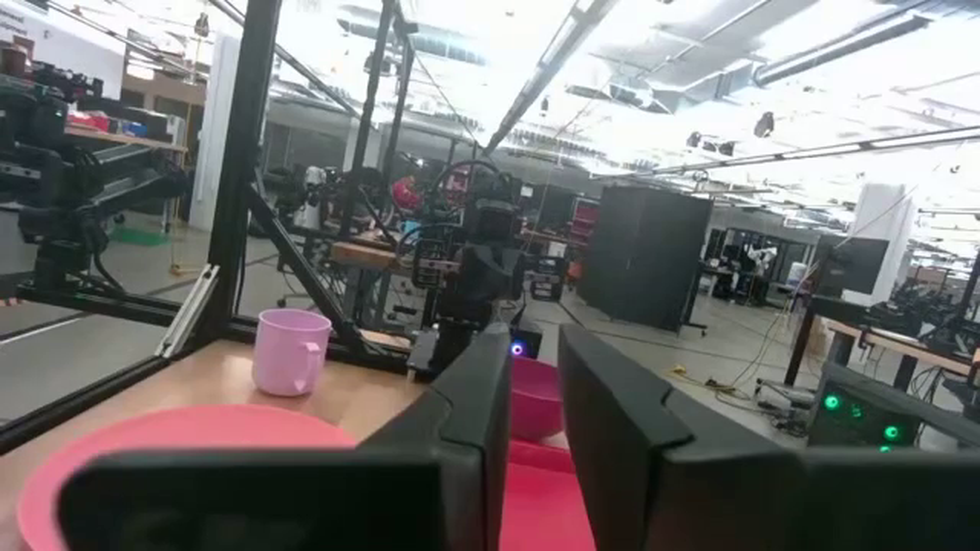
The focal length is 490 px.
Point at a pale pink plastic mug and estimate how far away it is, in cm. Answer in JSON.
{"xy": [280, 343], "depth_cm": 59.8}
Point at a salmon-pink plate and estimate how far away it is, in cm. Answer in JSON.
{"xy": [242, 426], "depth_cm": 49.7}
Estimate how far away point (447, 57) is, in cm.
474.0
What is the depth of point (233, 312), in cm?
74.8
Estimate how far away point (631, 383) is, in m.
0.08
